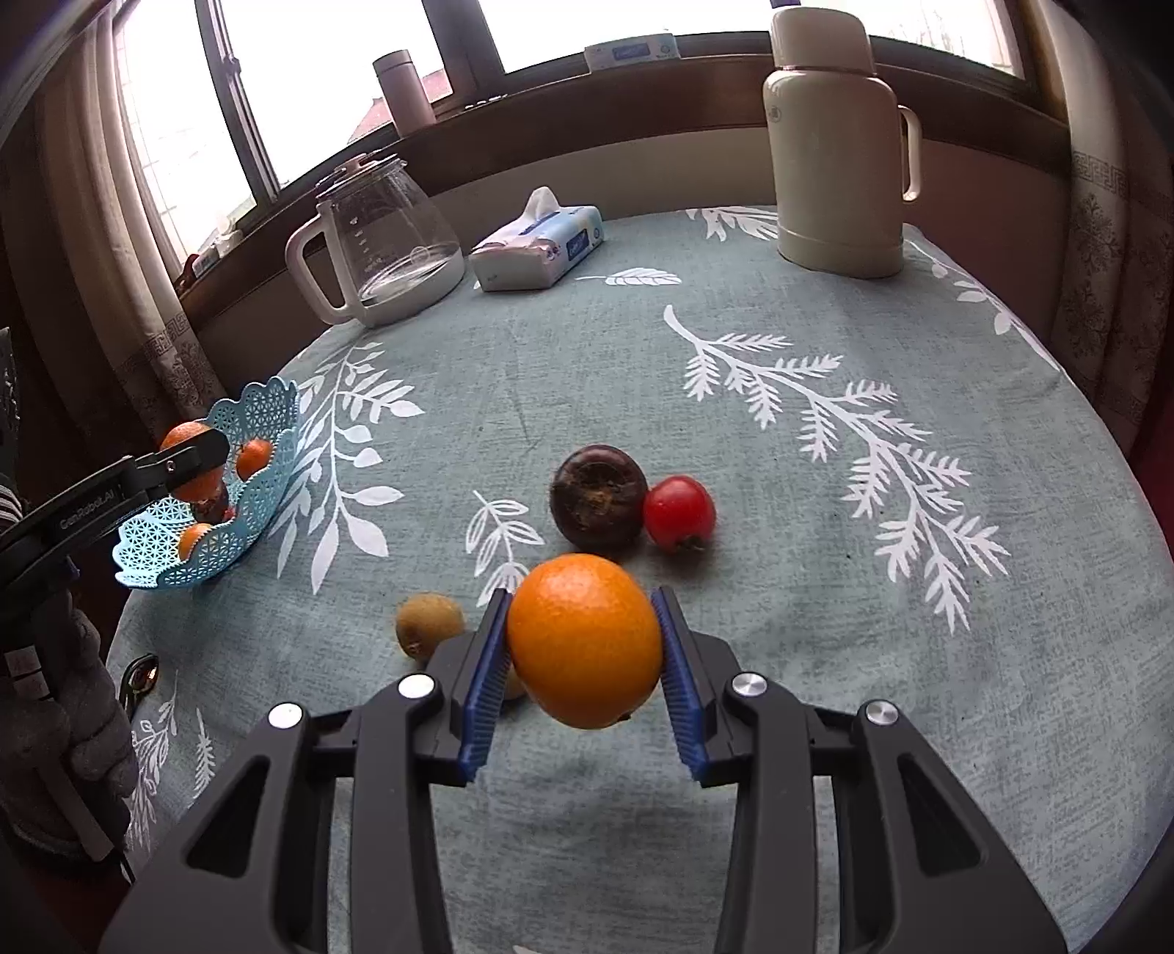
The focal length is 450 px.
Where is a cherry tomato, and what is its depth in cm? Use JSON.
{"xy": [679, 508], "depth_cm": 16.5}
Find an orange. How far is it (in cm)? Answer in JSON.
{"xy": [580, 624], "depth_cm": 9.3}
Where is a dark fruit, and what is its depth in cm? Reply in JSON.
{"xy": [596, 488], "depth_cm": 18.2}
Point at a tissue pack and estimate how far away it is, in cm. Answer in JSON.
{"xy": [527, 253], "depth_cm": 38.0}
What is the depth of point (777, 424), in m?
0.208
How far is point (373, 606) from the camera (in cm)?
19.7
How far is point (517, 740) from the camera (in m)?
0.137
